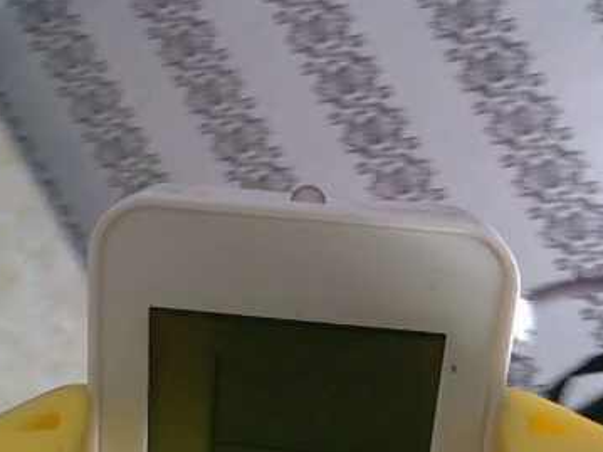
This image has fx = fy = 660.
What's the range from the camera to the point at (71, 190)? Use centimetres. approximately 78.1 cm
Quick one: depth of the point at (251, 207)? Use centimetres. approximately 8.1 cm
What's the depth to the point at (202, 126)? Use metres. approximately 0.726 m
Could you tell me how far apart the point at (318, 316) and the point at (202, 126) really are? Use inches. approximately 26.1 in
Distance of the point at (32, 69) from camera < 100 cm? yes
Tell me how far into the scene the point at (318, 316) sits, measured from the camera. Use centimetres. approximately 8.3 cm
